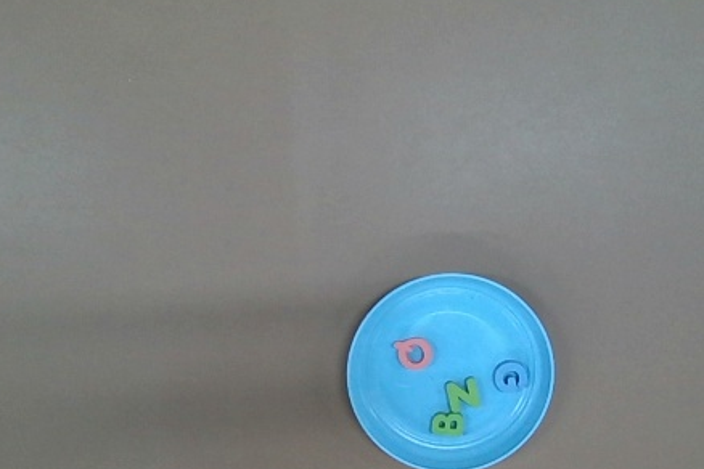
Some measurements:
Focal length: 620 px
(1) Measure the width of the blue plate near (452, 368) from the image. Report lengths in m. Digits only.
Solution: 0.198
